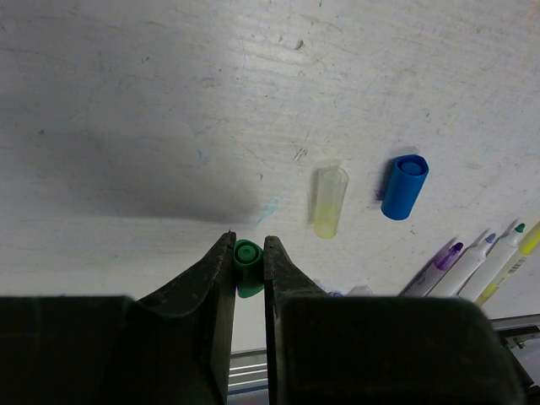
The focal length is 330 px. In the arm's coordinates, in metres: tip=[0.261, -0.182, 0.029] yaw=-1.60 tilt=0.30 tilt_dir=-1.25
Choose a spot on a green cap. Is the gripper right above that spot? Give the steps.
Green cap: pixel (248, 252)
Where the gripper would land: (243, 218)
Error right in the picture ≈ -0.003 m
Error up in the picture ≈ 0.008 m (measured parallel to the ground, though from here the point appears below the landing spot)
Picture right, in the arm's axes = (cos(yaw), sin(yaw)) = (cos(-1.60), sin(-1.60)) = (-0.029, -1.000)
Picture up, in the arm's axes = (-sin(yaw), cos(yaw)) = (1.000, -0.029)
Move = error right · picture right + error up · picture up = -0.003 · (-0.029, -1.000) + 0.008 · (1.000, -0.029) = (0.008, 0.003) m
New position = tip + move = (0.261, -0.182) + (0.008, 0.003) = (0.269, -0.179) m
Length of the move = √(0.008² + 0.003²) = 0.009 m
Lined up (within 0.02 m)? 0.009 < 0.02, so yes
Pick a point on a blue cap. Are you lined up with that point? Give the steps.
Blue cap: pixel (411, 169)
Where the gripper would land: (243, 218)
Error right in the picture ≈ 0.077 m
Error up in the picture ≈ 0.021 m
Picture right, in the arm's axes = (cos(yaw), sin(yaw)) = (cos(-1.60), sin(-1.60)) = (-0.029, -1.000)
Picture up, in the arm's axes = (-sin(yaw), cos(yaw)) = (1.000, -0.029)
Move = error right · picture right + error up · picture up = 0.077 · (-0.029, -1.000) + 0.021 · (1.000, -0.029) = (0.019, -0.078) m
New position = tip + move = (0.261, -0.182) + (0.019, -0.078) = (0.280, -0.260) m
Length of the move = √(0.019² + (-0.078)²) = 0.080 m
Lined up (within 0.02 m)? 0.080 ≥ 0.02, so no
